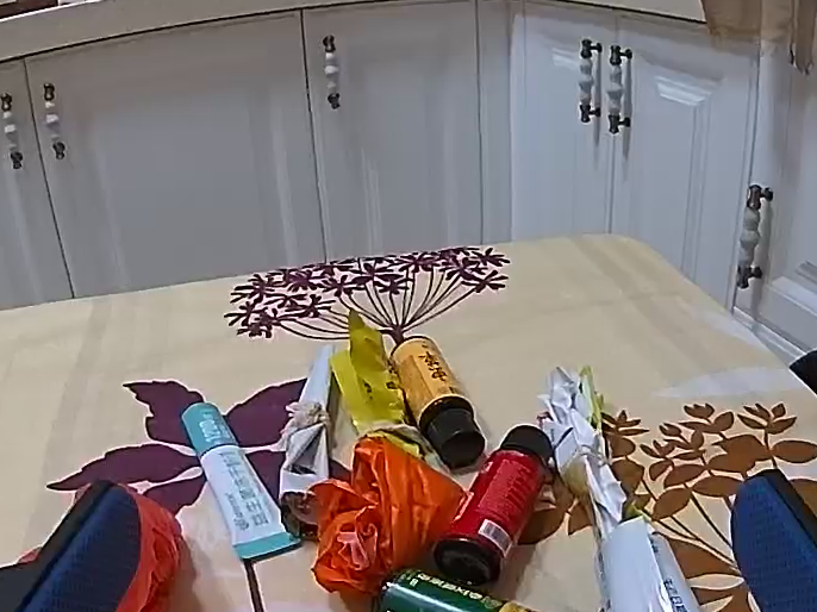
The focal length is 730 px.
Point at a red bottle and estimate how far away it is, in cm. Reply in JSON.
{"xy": [512, 475], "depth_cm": 25.4}
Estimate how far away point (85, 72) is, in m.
0.993
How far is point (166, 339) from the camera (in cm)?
39.6
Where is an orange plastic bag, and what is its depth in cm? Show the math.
Location: (386, 518)
Edges: (320, 482), (423, 560)
Span in the image = √((423 - 320)² + (560 - 482)²) = 129 px
Actual span ≈ 4.2 cm
Depth = focal length · actual span / span in the image = 730 · 4.2 / 129 = 23.8 cm
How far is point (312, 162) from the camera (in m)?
1.197
